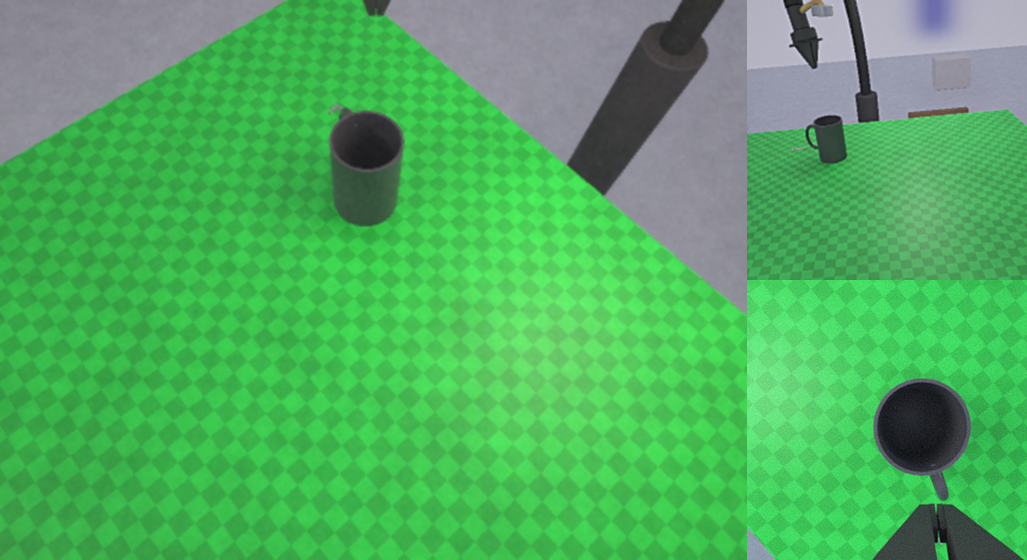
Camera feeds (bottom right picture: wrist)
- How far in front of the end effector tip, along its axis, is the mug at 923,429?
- 0.233 m forward.
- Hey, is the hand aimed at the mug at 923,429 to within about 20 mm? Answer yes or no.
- no
